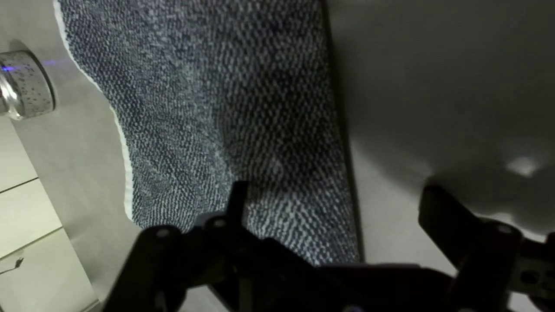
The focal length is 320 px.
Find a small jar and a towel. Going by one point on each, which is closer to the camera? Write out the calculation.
Small jar: pixel (31, 84), depth ≈ 37.9 cm
Towel: pixel (278, 108), depth ≈ 16.2 cm
Compare the depths: 16.2 < 37.9
Closer: towel
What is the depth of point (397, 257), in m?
0.191
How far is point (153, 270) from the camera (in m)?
0.090
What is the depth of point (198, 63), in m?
0.178
